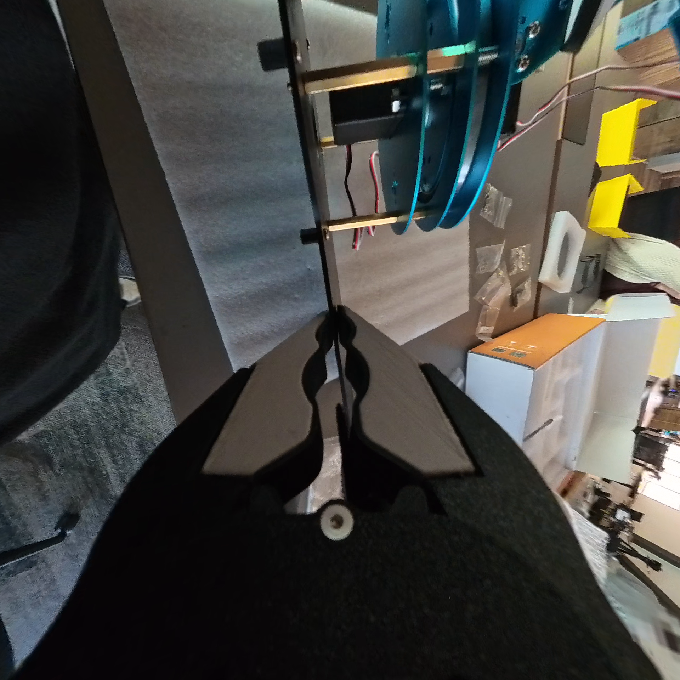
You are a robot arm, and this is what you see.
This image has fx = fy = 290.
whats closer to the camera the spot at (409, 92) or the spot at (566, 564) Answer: The spot at (566, 564)
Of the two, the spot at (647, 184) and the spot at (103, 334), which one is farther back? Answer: The spot at (647, 184)
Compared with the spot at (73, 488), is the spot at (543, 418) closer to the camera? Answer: Yes
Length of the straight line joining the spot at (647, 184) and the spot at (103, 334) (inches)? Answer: 246.6 in
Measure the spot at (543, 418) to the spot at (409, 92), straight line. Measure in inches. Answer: 20.2 in
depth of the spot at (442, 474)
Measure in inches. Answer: 2.5 in
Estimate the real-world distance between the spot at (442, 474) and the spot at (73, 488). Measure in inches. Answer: 59.2 in
